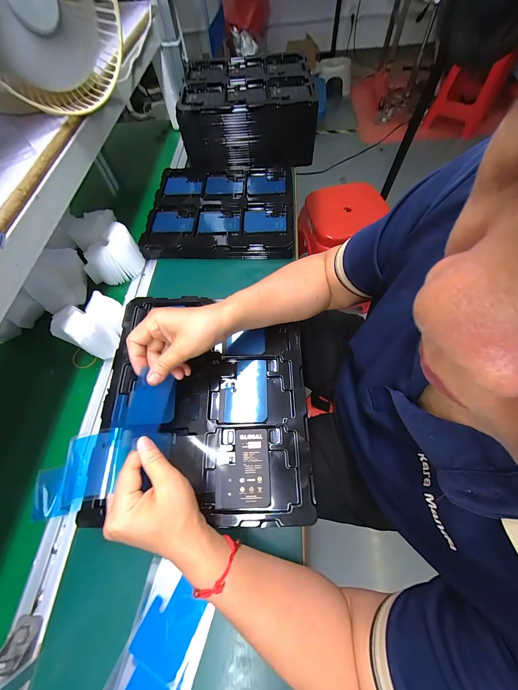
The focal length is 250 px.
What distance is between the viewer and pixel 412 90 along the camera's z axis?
1.60 meters

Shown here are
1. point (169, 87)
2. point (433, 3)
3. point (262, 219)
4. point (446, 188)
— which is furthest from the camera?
point (433, 3)

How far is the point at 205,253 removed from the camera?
1.719ft

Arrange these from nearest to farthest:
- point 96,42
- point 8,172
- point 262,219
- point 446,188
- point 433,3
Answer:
point 446,188, point 8,172, point 96,42, point 262,219, point 433,3

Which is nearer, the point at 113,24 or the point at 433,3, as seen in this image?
the point at 113,24

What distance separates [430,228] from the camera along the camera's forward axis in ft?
0.71

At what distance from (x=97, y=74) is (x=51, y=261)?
29.5cm

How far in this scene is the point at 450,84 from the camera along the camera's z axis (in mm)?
1430

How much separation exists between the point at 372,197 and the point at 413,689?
1.32 meters

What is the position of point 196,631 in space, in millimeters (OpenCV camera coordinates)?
(-71, 323, 287)

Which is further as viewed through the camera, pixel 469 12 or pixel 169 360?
pixel 469 12

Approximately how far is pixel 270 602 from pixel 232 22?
2.67 meters

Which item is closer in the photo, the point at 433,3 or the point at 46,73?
the point at 46,73

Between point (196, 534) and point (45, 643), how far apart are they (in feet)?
0.89

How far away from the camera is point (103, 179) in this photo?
2.962ft

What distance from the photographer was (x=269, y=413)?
35.4cm

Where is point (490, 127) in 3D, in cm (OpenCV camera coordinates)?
(144.7, -135.9, 159.4)

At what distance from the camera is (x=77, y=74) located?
0.36m

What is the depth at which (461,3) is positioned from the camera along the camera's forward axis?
22.72 inches

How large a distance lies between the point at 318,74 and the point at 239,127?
1.79 metres

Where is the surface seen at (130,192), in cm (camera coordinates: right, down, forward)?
(-49.2, -58.4, 97.5)

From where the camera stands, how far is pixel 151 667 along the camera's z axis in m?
0.27

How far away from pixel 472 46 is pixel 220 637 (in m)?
1.30
